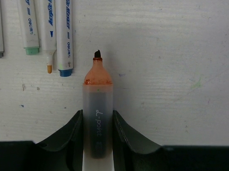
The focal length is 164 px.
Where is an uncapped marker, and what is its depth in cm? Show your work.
Location: (97, 91)
Endpoints: (83, 115), (112, 115)
Size in the image = 112 - 83 = 29 px
Physical size: about 2.2 cm
Depth = focal length * physical size / size in the image = 164 * 2.2 / 29 = 12.4 cm
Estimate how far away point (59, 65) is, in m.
0.134
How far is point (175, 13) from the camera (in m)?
0.122
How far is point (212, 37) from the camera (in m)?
0.123
